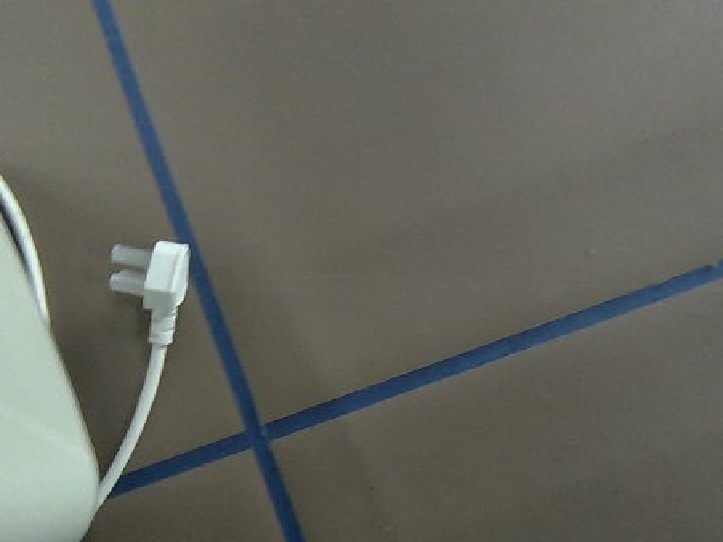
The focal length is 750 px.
(1) Give me the depth of the point at x=654, y=536. Report lengths in metres.
Solution: 0.363 meters.
(2) Need depth of the point at x=138, y=156 from the camera. Report lengths in metres.
Solution: 0.405 meters.
(3) camera to the point at x=170, y=231 distance pls
Report lengths in metres.
Solution: 0.398 meters.
(4) Give the 3D distance separating the point at x=127, y=124 and the point at x=60, y=206. Report lengths in metres.
Solution: 0.056 meters.
(5) distance camera the point at x=324, y=28
Report lengths in metres.
Solution: 0.407 meters.
(6) Range to the point at x=127, y=124 (metres)?
Solution: 0.408 meters.
